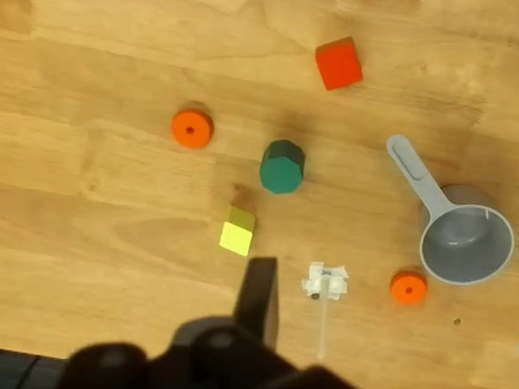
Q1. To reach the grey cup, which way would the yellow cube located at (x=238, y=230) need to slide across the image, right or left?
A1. right

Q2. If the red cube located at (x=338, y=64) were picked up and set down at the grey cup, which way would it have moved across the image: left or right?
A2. right

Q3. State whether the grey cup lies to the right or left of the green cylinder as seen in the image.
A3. right

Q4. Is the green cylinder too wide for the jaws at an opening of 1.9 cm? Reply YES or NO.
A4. YES.

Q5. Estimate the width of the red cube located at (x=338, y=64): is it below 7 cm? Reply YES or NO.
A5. YES.

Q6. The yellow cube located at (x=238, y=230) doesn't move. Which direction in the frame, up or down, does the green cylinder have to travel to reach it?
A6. down

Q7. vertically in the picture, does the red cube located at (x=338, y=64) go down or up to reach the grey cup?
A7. down

